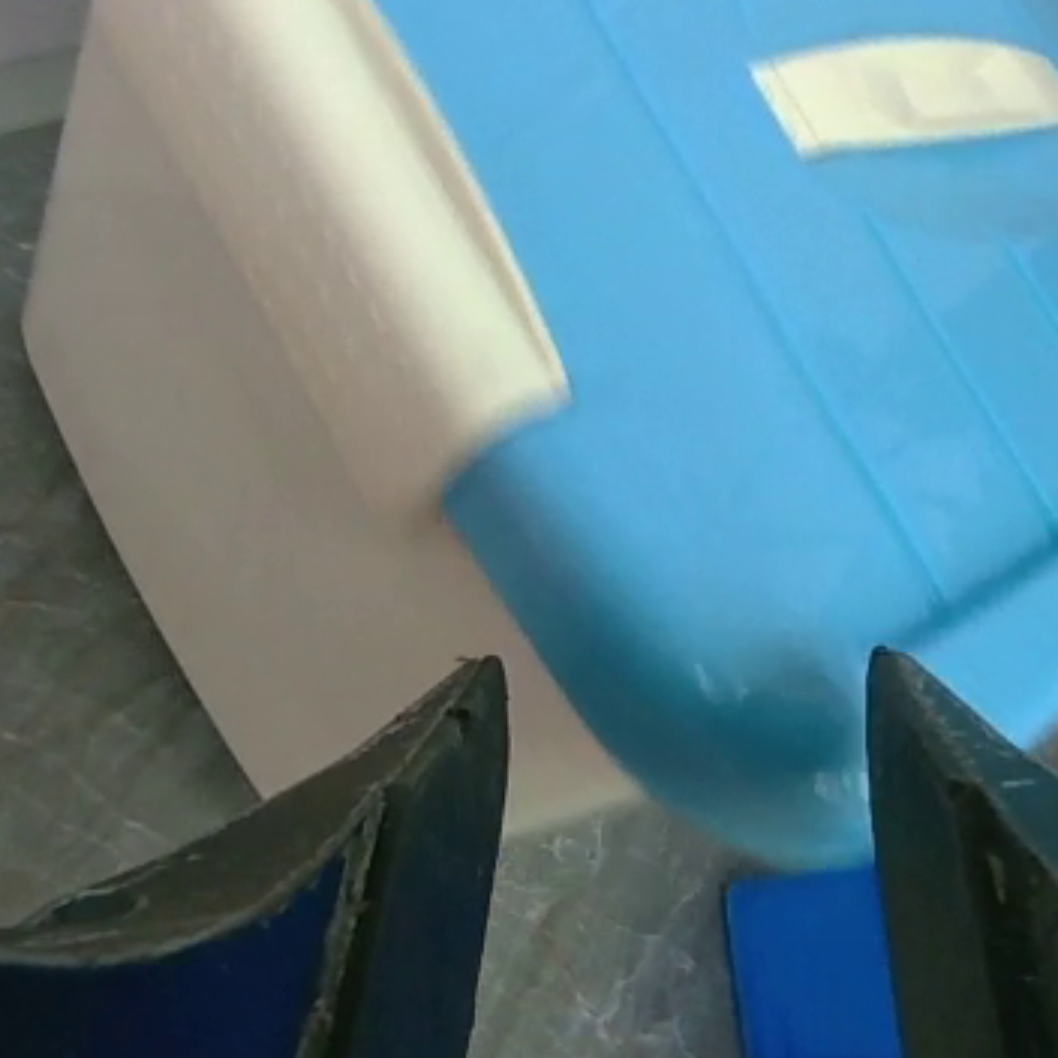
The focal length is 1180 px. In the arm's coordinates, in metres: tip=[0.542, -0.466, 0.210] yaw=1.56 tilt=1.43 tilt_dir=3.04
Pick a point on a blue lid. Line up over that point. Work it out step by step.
Blue lid: at (954, 404)
Where the gripper would land: (662, 704)
Error right in the picture ≈ 0.057 m
Error up in the picture ≈ 0.070 m
Picture right, in the arm's axes = (cos(yaw), sin(yaw)) = (cos(1.56), sin(1.56)) = (0.011, 1.000)
Picture up, in the arm's axes = (-sin(yaw), cos(yaw)) = (-1.000, 0.011)
Move = error right × picture right + error up × picture up = 0.057 × (0.011, 1.000) + 0.070 × (-1.000, 0.011) = (-0.069, 0.058) m
Target = tip + move = (0.542, -0.466) + (-0.069, 0.058) = (0.473, -0.408) m
Length of the move = √((-0.069)² + 0.058²) = 0.090 m
Lined up to begin with (within 0.02 m)? 0.090 ≥ 0.02, so no
